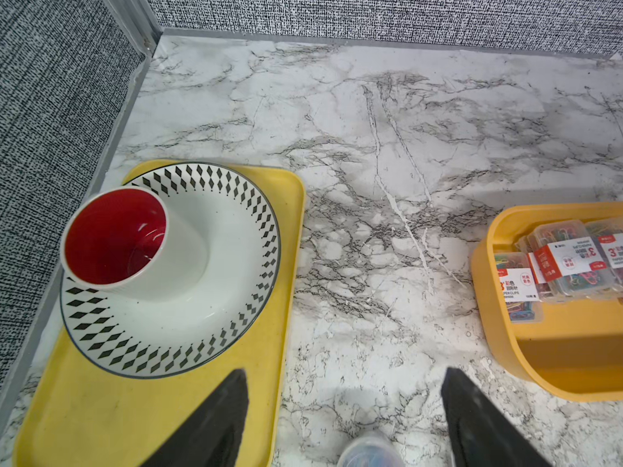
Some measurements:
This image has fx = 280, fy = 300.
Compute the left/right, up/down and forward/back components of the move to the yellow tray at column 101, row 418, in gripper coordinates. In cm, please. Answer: You'd move 21.6 cm left, 16.8 cm down and 8.5 cm forward.
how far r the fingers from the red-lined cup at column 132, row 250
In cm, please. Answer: It's 27.0 cm.
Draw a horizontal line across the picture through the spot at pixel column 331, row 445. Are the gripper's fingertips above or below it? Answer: In the picture, the gripper's fingertips are above the spot at pixel column 331, row 445.
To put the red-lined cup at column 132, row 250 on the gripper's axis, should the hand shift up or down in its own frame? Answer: It's down in the gripper's frame.
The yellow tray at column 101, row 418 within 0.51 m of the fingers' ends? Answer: yes
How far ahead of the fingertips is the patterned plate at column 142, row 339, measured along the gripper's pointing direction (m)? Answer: Around 0.122 m forward.
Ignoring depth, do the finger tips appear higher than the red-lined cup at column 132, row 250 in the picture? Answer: No.
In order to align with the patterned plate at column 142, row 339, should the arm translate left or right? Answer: Looks like left.
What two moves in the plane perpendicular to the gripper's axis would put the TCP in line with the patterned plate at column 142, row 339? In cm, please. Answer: Move 18.6 cm left and 11.7 cm down.
